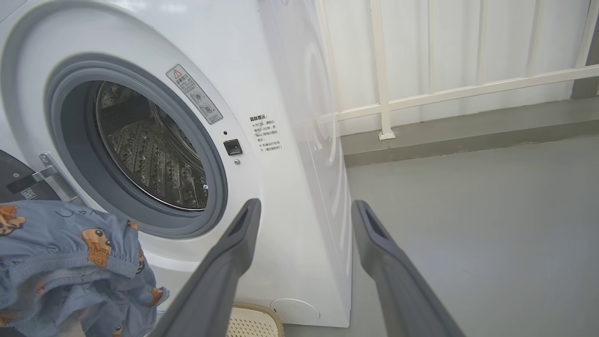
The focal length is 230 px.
**What's the distance to the white railing at <383, 93> from the camera position (centimetres)? Number only.**
94.9

**For the point at <485, 214> and the point at <204, 127>, which is farther from the camera?**
point at <485, 214>

**What's the range from the camera to the point at <417, 149> (centimetres)? Number only.**
97.5

**how far away is the point at <63, 234> from the camera in this shot
I need it in centimetres. Number only.**
22.5

**What distance separates the point at <245, 52> from the camera (centimetres)? Number only.**
22.9

**For this image, determine the depth of the point at <498, 205>. I need it in centimetres. Number only.**
66.3

**Estimate depth: the point at <463, 41>. I need it in centimetres. Number only.**
84.9

**How far off is the white railing at <383, 93> from the point at <204, 127> (centimetres)? Number only.**
84.2

